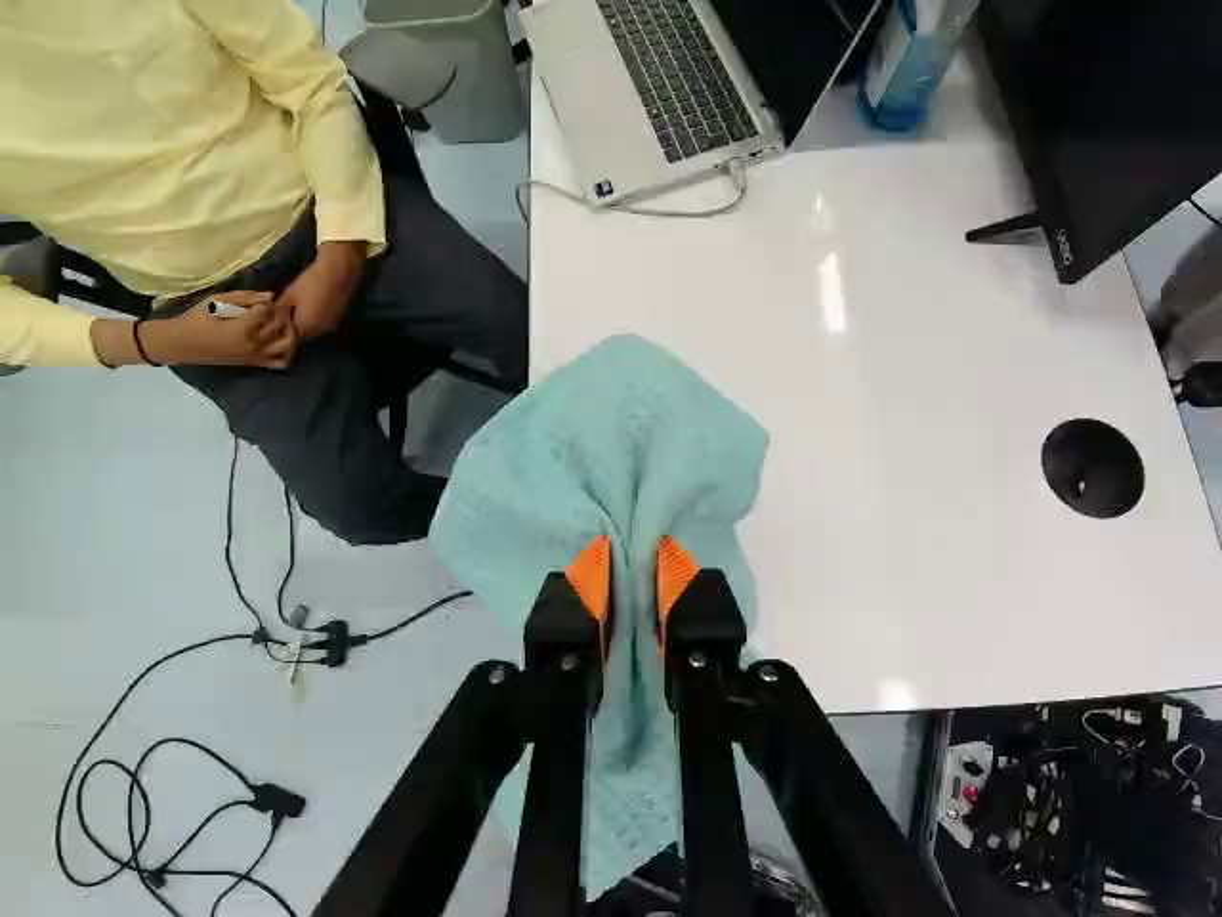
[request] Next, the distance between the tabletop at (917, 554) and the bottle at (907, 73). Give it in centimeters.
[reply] 46.3 centimeters
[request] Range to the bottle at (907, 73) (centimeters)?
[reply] 43.6 centimeters
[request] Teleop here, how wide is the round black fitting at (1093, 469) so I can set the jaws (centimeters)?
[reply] 8.8 centimeters
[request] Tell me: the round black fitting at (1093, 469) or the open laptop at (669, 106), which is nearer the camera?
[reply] the round black fitting
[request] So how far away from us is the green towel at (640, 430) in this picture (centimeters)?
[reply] 19.4 centimeters
